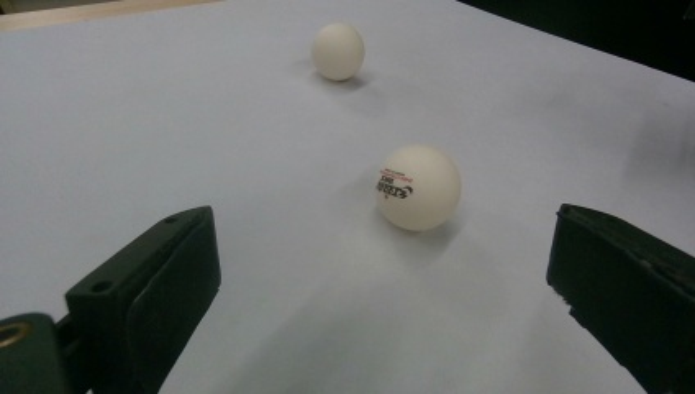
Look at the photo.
the white ball @ (418,184) z distance from camera (centimetres)	15.0
the white ball @ (418,184) width estimate (centimetres)	3.6
